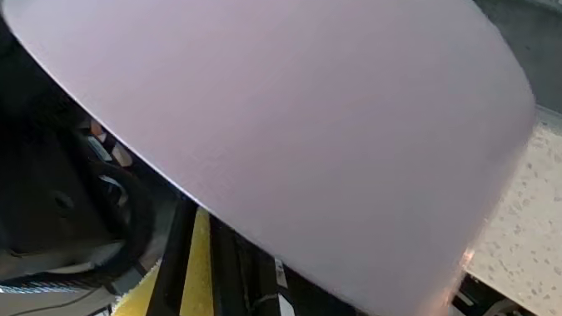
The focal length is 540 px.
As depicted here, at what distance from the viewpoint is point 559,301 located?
1.035 ft

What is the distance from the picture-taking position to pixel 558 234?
0.307m

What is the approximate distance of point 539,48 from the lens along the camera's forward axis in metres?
0.393

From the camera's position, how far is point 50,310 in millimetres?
1647

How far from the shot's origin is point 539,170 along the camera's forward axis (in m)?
0.305

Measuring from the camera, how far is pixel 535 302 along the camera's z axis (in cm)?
32.4
